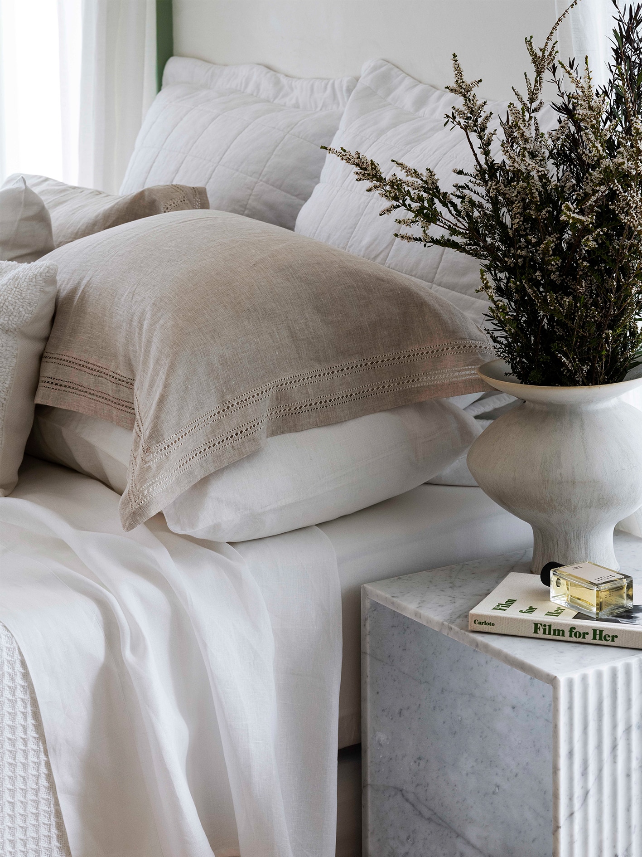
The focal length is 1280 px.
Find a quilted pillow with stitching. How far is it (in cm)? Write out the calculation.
Pixel: (239, 137)
Opposite edges: (136, 140), (333, 133)
Size in pixels = sqrt((333 - 136)^2 + (140 - 133)^2) = 197 px
True size ≈ 41.2 cm
Distance from the camera = focal length * true size / size in pixels = 1280 * 41.2 / 197 = 267.7 cm
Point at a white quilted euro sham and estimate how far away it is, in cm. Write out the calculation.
Pixel: (408, 141)
Opposite edges: (375, 59), (411, 275)
Size in pixels = sqrt((411 - 375)^2 + (275 - 59)^2) = 219 px
True size ≈ 36.2 cm
Distance from the camera = focal length * true size / size in pixels = 1280 * 36.2 / 219 = 211.6 cm
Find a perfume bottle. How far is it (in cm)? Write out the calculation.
Pixel: (589, 588)
Opposite edges: (540, 576), (633, 599)
Size in pixels = sqrt((633 - 540)^2 + (599 - 576)^2) = 96 px
True size ≈ 11.0 cm
Distance from the camera = focal length * true size / size in pixels = 1280 * 11.0 / 96 = 146.7 cm
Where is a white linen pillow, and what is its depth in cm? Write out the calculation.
Pixel: (277, 466)
Opposite edges: (31, 452), (459, 456)
Size in pixels = sqrt((459 - 31)^2 + (456 - 452)^2) = 428 px
True size ≈ 56.4 cm
Distance from the camera = focal length * true size / size in pixels = 1280 * 56.4 / 428 = 168.7 cm
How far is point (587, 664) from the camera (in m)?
1.417
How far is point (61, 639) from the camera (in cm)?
150.2
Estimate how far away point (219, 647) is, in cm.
155.6
